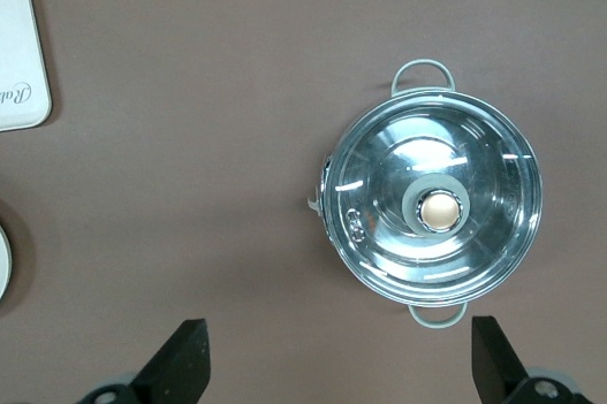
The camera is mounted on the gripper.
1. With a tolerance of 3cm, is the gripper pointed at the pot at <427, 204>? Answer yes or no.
no
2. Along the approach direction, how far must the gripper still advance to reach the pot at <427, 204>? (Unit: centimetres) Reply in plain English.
Roughly 27.8cm ahead of the tips.
